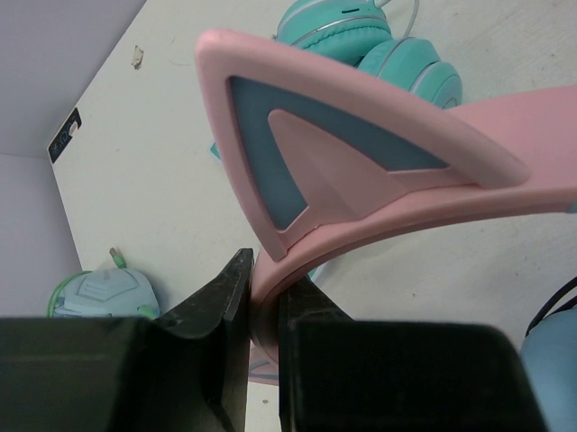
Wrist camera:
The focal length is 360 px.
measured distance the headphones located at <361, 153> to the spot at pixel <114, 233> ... 47.9 centimeters.
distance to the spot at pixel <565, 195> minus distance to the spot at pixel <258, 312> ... -3.9 centimeters.
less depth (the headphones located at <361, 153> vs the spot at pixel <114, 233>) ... The headphones located at <361, 153>.
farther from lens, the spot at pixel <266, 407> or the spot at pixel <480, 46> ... The spot at pixel <266, 407>.
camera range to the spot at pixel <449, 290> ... 25.3 centimeters.
